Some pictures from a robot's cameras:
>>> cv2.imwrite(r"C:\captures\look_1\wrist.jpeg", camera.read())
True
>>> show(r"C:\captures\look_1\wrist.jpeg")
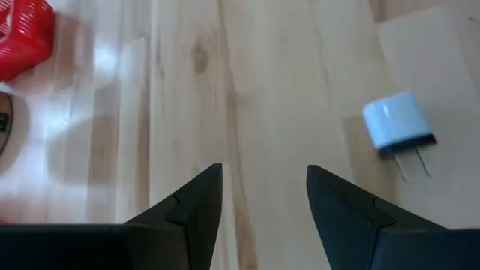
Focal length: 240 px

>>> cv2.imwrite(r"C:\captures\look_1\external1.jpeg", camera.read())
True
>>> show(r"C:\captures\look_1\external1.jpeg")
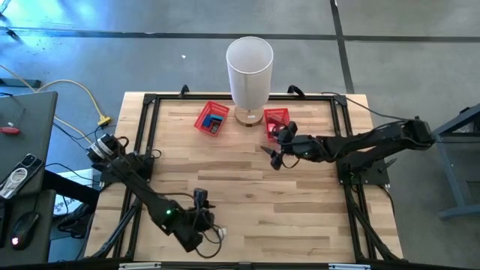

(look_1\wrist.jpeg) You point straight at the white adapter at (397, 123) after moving 3.2 inches right and 0.5 inches up.
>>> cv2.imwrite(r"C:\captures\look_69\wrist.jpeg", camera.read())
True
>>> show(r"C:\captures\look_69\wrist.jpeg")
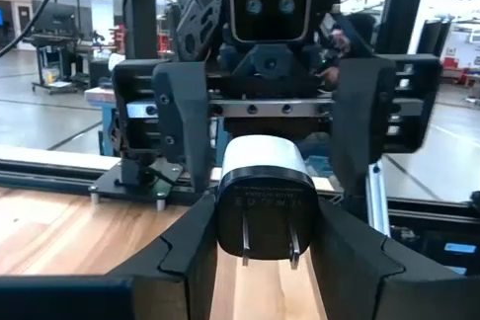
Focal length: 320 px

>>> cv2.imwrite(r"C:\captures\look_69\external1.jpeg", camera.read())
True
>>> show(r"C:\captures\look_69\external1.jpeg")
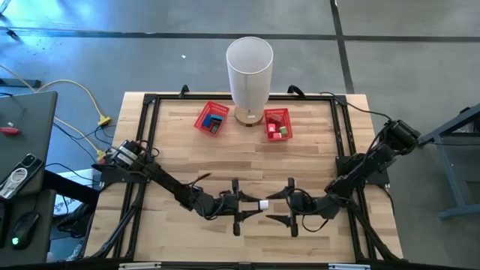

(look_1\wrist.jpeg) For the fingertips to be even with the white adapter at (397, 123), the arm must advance 1.6 inches.
